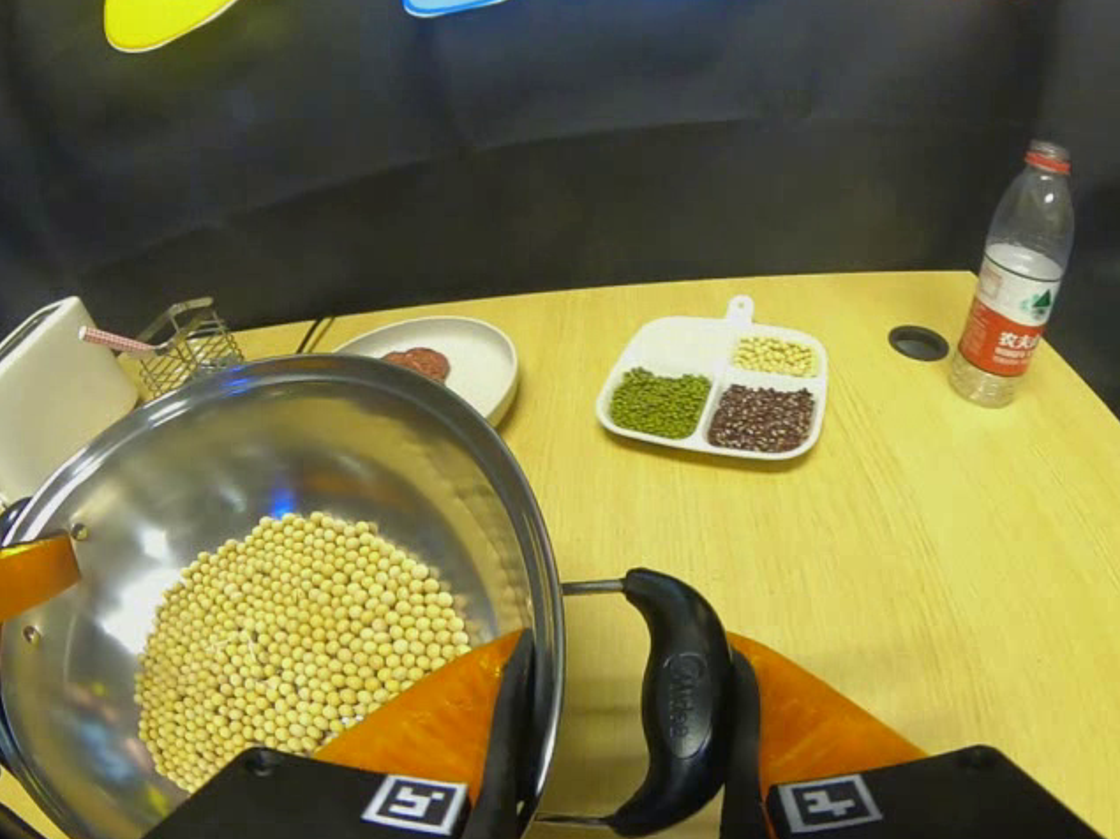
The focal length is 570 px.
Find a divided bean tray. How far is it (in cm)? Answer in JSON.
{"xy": [688, 344], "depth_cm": 46.7}
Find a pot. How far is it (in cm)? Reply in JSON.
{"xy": [343, 436], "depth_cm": 22.0}
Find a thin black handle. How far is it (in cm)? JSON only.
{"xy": [688, 661], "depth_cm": 10.7}
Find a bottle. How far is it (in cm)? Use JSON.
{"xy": [1032, 224], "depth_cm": 28.9}
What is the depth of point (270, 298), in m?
0.63
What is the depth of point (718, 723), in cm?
9.4
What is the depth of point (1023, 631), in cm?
22.7
